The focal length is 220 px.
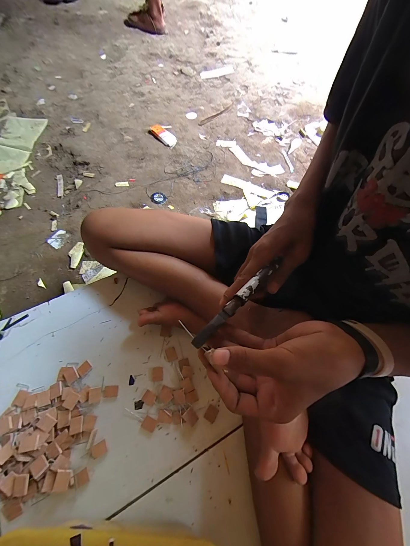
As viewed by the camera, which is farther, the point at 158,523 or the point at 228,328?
the point at 158,523

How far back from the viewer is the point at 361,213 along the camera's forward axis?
22.3 centimetres

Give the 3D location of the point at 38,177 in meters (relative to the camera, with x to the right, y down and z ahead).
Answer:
(-0.654, -0.375, 0.861)

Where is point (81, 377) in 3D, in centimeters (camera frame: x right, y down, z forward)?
(-23.1, 19.6, 41.2)

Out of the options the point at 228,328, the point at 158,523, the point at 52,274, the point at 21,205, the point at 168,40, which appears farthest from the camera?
the point at 168,40

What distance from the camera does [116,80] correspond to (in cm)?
105.3

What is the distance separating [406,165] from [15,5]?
8.923 ft

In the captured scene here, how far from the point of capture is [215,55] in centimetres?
118.2

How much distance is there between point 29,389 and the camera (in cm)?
40.0

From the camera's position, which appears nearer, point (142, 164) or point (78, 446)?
point (78, 446)

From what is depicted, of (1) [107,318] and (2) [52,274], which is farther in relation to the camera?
(2) [52,274]

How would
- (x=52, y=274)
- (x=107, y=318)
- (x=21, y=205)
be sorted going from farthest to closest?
(x=21, y=205), (x=52, y=274), (x=107, y=318)

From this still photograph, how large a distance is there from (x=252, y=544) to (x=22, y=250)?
2.840ft

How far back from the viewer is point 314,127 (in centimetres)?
92.8

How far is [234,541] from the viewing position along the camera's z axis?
1.082 ft

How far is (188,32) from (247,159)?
1144 mm

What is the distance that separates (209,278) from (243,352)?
229mm

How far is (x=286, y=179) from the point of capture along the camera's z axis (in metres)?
0.814

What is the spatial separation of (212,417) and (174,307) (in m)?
0.209

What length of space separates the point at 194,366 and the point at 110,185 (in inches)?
26.83

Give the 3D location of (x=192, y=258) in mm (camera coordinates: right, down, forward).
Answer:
(-25, -29, 432)

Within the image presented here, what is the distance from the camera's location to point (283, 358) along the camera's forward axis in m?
0.190

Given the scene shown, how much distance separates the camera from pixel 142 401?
40.3 cm
